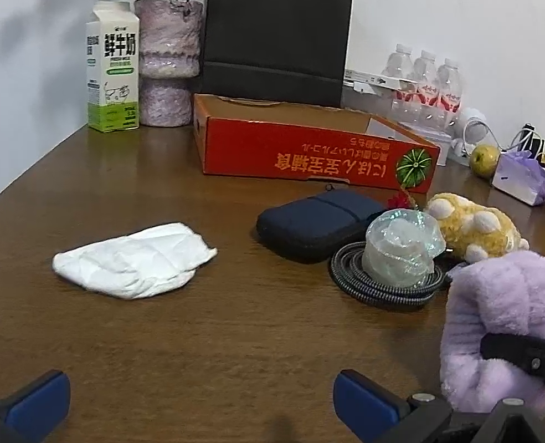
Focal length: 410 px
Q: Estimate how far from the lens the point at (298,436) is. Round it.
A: Its depth is about 18 cm.
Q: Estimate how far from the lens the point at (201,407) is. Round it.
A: Its depth is about 19 cm.
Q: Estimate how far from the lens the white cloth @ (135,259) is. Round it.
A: Its depth is about 28 cm.
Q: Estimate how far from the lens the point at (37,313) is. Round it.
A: Its depth is about 23 cm.
